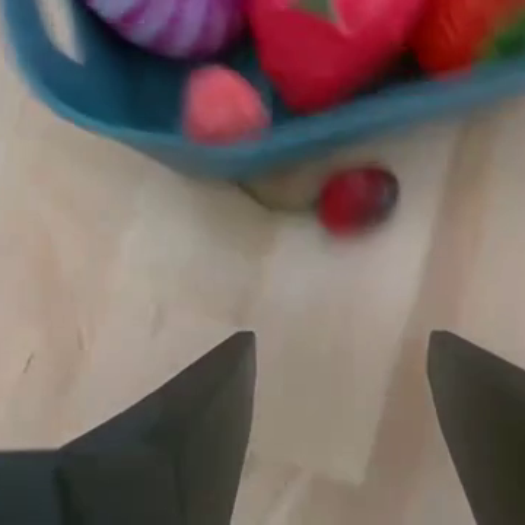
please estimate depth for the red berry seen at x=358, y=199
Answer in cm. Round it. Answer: 13
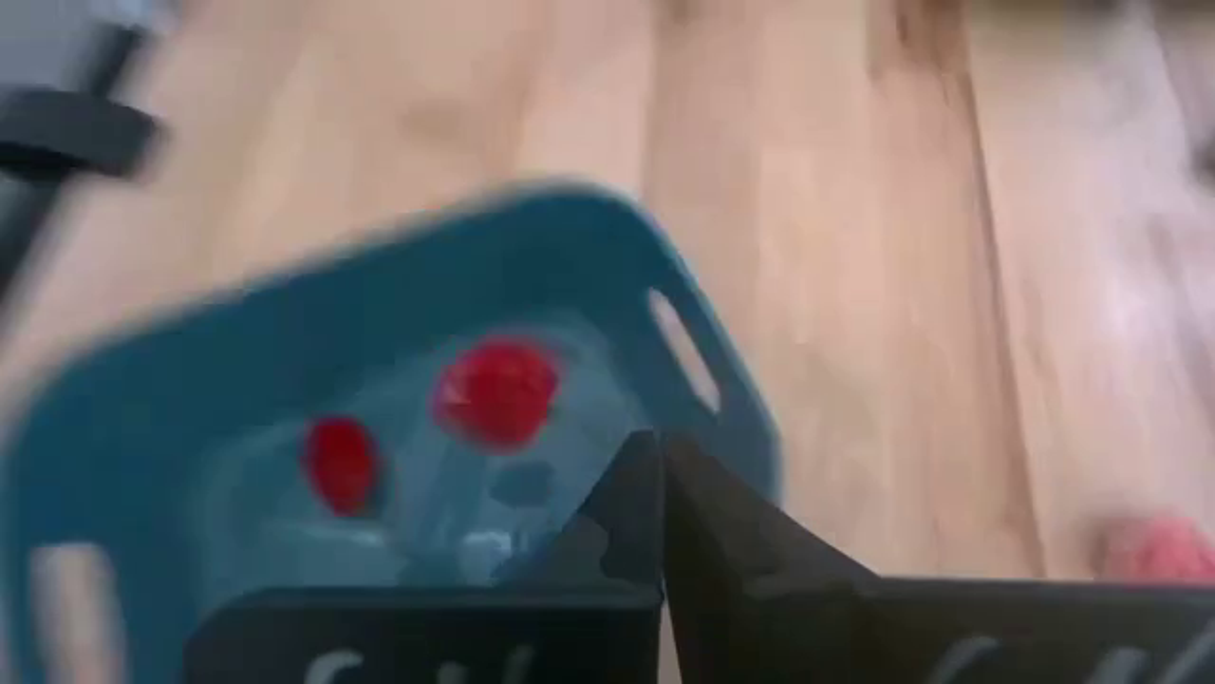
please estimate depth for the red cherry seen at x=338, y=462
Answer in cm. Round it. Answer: 18
